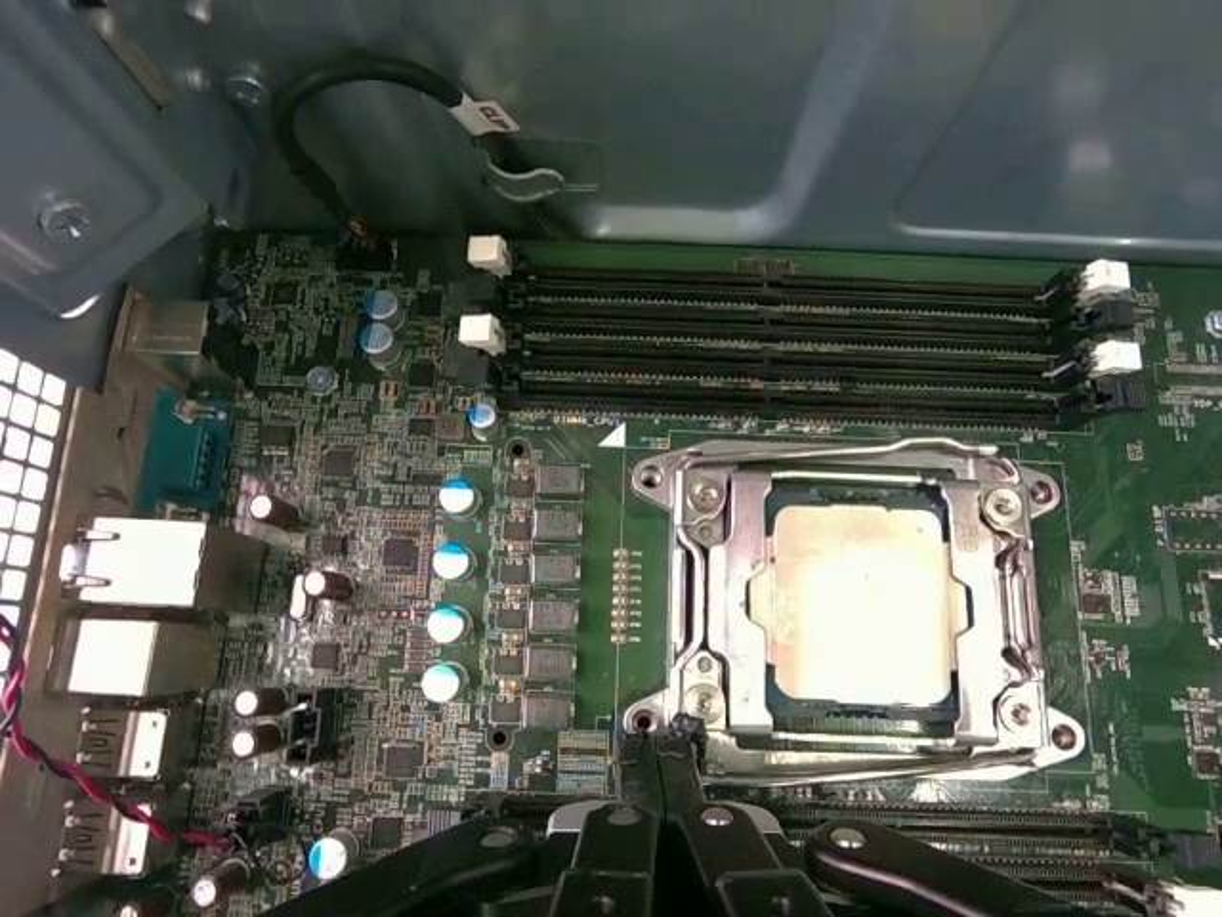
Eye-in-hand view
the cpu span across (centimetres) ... 4.5
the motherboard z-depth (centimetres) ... 17.8
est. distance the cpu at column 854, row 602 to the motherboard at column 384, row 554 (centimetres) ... 10.8
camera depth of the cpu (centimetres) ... 16.9
